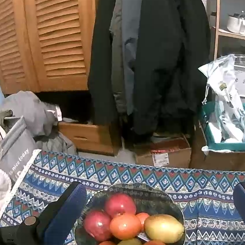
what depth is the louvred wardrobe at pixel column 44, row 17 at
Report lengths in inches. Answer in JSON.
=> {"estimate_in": 25.8}
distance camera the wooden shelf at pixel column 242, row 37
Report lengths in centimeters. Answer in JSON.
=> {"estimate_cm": 62.6}
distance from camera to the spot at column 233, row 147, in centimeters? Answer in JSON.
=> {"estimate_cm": 55.4}
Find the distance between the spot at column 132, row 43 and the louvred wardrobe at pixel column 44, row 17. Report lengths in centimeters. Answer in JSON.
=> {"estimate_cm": 45.9}
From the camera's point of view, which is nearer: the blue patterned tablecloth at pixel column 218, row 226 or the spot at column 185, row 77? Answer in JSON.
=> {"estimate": "blue patterned tablecloth at pixel column 218, row 226"}
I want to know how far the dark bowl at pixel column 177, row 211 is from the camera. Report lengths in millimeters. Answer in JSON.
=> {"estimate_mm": 336}
